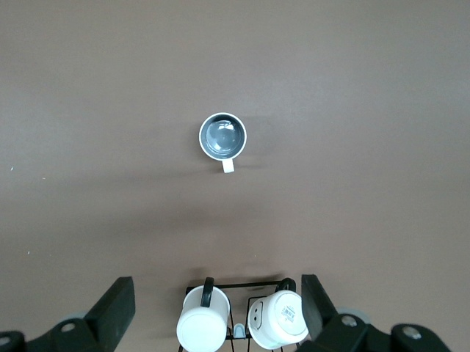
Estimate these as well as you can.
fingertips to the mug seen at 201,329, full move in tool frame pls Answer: left by 47 mm, then down by 240 mm, then forward by 299 mm
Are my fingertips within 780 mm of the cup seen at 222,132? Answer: yes
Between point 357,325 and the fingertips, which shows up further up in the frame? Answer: the fingertips
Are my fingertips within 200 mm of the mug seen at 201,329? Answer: no
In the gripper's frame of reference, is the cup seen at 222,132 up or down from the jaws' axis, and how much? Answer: up by 101 mm
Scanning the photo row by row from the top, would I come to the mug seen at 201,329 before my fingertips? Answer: no
